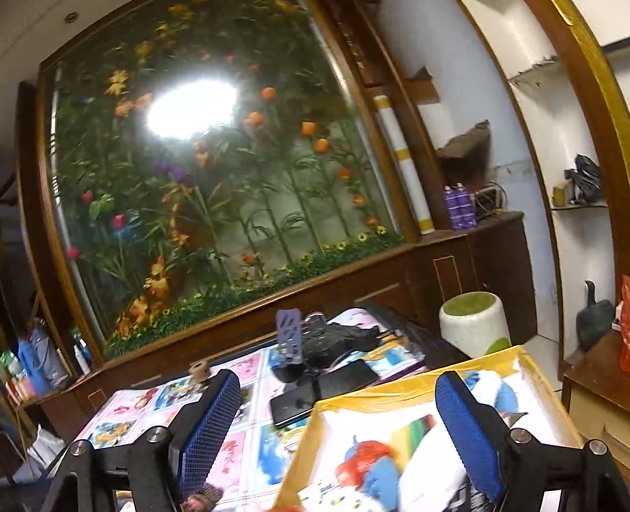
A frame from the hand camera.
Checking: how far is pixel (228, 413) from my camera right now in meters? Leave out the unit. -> 0.10
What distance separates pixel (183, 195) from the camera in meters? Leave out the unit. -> 1.32
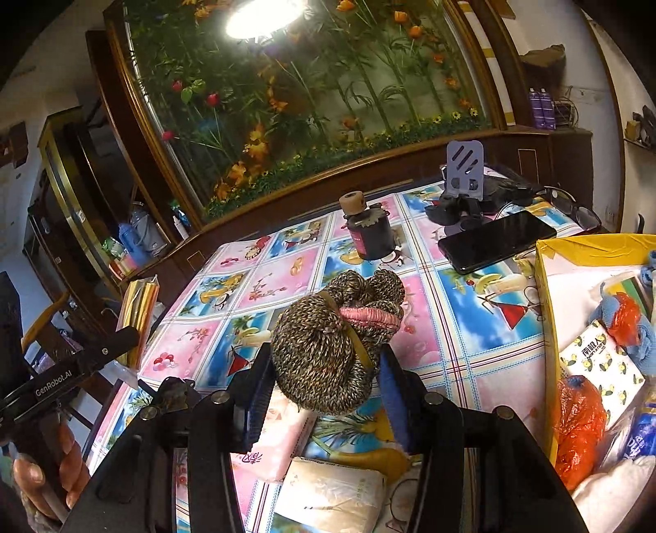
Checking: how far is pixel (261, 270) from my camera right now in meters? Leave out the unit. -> 0.47
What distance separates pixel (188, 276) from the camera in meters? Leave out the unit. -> 1.42
